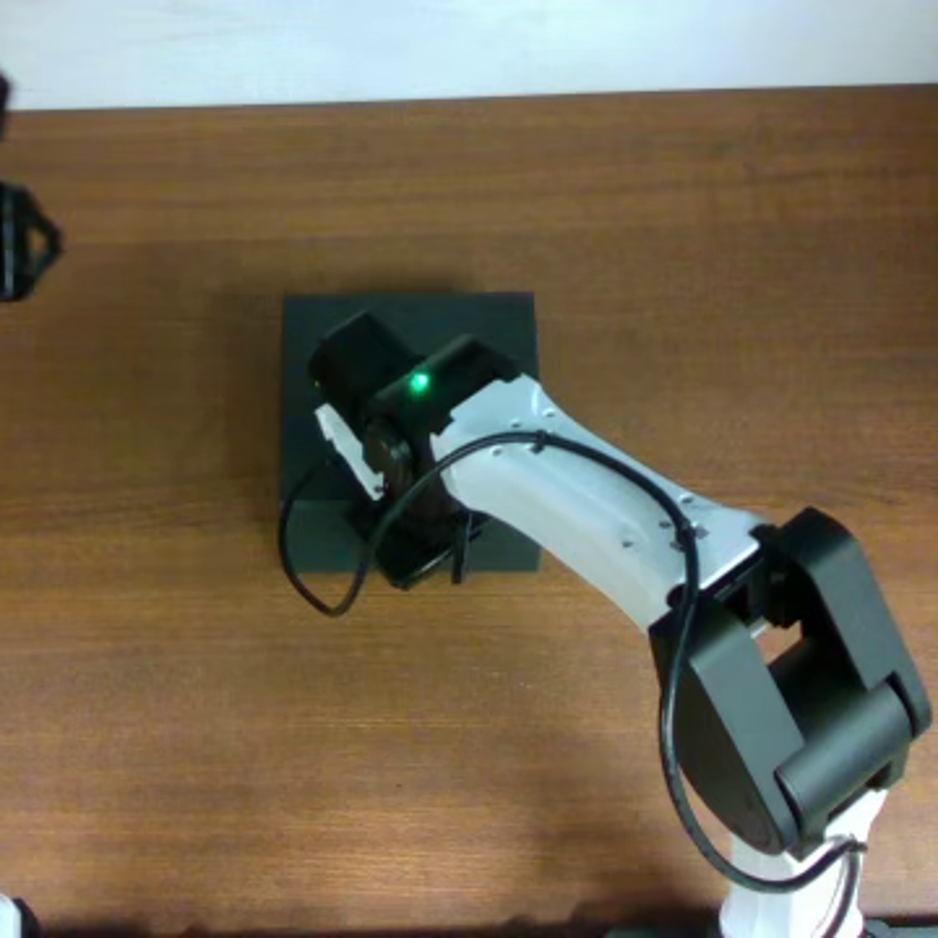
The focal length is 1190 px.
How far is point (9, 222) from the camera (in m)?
0.643
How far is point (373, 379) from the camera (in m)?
0.710
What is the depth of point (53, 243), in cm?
73.3
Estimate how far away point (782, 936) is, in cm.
62.0
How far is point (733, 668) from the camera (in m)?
0.471
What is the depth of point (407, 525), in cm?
77.6
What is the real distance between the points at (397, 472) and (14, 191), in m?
0.257
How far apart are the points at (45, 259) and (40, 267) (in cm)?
1.0
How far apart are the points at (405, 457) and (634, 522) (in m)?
0.154
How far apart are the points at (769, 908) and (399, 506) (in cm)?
31.0
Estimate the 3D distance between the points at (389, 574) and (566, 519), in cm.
25.2
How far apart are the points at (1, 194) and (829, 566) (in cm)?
45.2
